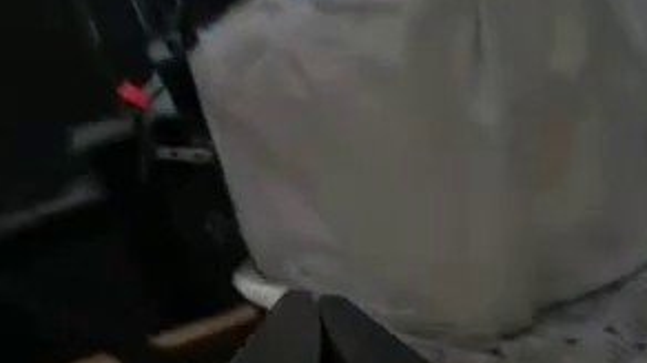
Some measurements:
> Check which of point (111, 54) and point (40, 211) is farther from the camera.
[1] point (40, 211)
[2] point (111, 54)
[2] point (111, 54)
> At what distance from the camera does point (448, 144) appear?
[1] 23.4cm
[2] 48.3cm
[1] 23.4cm
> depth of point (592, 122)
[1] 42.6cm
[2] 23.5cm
[2] 23.5cm
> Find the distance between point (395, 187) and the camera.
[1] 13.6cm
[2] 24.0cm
[2] 24.0cm
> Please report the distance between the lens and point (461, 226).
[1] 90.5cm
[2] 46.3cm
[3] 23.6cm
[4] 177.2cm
[3] 23.6cm
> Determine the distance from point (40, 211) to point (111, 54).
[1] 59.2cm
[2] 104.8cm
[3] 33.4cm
[2] 104.8cm
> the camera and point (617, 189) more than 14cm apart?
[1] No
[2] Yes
[2] Yes
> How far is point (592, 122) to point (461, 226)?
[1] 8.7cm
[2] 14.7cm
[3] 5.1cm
[3] 5.1cm
